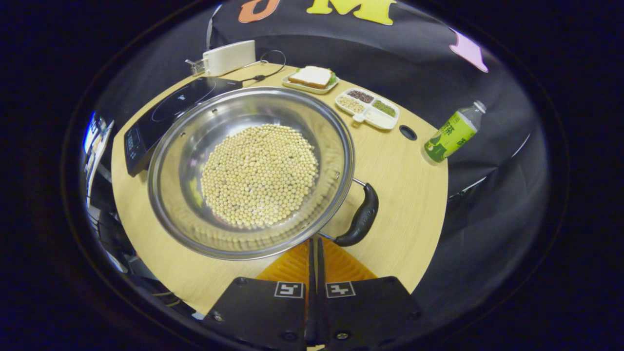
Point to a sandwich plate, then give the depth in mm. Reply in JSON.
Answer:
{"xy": [312, 81], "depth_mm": 342}

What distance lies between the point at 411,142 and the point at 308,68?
39.2 centimetres

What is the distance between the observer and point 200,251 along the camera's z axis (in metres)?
0.10

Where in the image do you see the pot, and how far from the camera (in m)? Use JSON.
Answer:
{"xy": [251, 170], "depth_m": 0.206}

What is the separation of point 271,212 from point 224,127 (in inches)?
6.92

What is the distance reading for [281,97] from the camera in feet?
0.67

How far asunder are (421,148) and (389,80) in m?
0.37

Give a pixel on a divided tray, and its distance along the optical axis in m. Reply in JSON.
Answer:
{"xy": [368, 108], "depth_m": 0.341}

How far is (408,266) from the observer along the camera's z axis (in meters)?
0.18

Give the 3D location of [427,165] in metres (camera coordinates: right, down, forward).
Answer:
(0.269, -0.038, 0.296)

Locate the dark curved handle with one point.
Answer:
(360, 214)

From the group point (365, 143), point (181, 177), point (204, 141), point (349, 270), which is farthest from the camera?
point (365, 143)

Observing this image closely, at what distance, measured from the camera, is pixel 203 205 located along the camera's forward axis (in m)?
0.17

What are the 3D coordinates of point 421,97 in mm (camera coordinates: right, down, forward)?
(420, -360, 420)

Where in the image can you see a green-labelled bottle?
(451, 132)

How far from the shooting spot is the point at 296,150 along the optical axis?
0.22m

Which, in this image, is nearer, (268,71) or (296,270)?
(296,270)

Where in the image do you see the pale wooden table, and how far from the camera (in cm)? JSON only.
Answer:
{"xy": [404, 195], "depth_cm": 24.8}

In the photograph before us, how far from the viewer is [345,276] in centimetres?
8.2

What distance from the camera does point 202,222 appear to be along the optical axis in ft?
0.50

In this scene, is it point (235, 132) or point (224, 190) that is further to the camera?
point (235, 132)

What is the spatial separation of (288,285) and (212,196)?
17.7 centimetres

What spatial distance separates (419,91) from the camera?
1.326 ft
